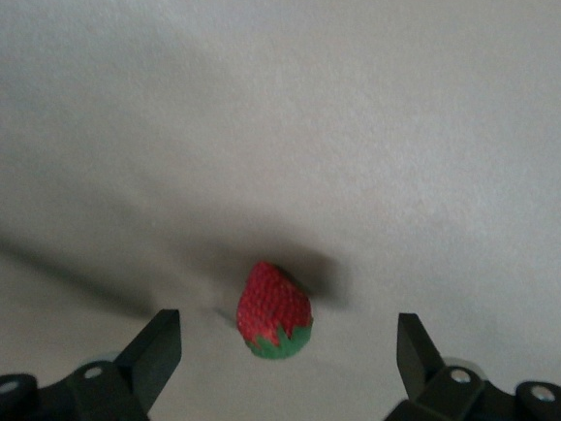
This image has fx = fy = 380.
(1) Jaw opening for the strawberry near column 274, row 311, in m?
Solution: 0.031 metres
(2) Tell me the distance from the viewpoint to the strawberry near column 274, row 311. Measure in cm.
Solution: 14.5 centimetres
